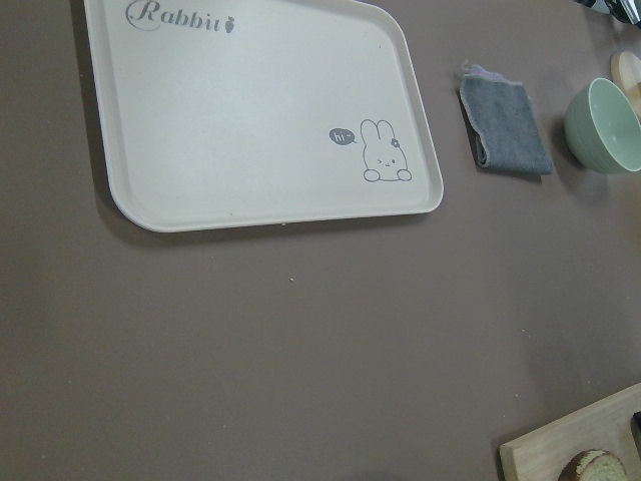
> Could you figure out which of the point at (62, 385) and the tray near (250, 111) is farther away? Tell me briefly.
Probably the tray near (250, 111).
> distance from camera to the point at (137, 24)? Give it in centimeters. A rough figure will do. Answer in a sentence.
I'd estimate 34 centimeters.
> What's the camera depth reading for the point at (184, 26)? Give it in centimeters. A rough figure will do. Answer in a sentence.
It's 36 centimeters away.
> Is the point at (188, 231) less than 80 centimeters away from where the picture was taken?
Yes.
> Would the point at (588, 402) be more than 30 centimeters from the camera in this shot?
Yes.
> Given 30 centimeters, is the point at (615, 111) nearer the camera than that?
No.
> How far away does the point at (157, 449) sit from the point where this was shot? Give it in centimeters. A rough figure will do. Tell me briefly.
Roughly 28 centimeters from the viewpoint.
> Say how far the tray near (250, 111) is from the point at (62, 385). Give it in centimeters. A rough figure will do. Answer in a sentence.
That's roughly 24 centimeters.
